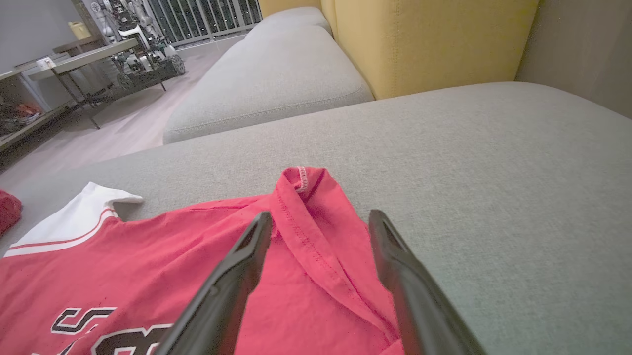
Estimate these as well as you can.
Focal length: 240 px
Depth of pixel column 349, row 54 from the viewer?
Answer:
Approximately 86.6 centimetres.
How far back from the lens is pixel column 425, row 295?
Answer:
Approximately 6.8 centimetres.
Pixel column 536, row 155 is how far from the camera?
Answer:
Approximately 24.6 centimetres.
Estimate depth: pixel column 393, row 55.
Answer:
Approximately 50.9 centimetres.
